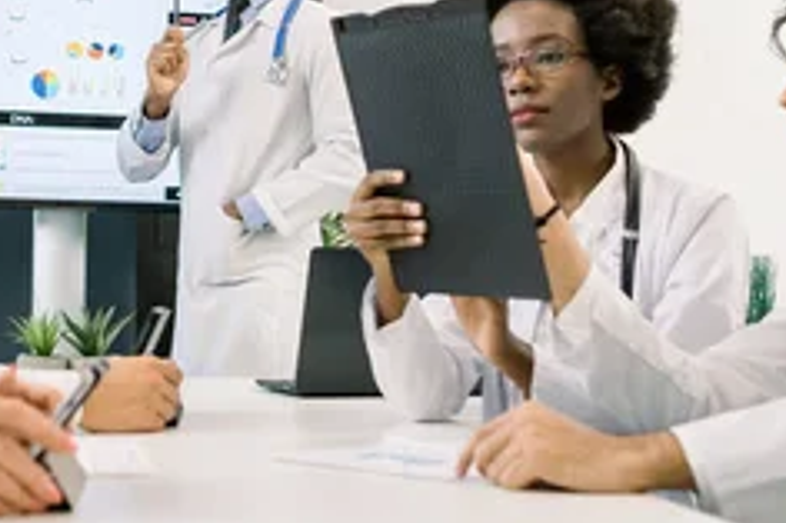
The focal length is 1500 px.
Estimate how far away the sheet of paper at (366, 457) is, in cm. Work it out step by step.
Edge pixels: (283, 458), (459, 457)
Real span ≈ 15.8 cm
Span in pixels = √((459 − 283)² + (458 − 457)²) = 176 px
Distance = focal length × real span ÷ span in pixels = 1500 × 15.8 ÷ 176 = 134.7 cm
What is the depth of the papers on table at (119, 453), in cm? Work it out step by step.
Edge pixels: (77, 456), (148, 456)
Real span ≈ 6.3 cm
Span in pixels = 148 − 77 = 71 px
Distance = focal length × real span ÷ span in pixels = 1500 × 6.3 ÷ 71 = 133.1 cm
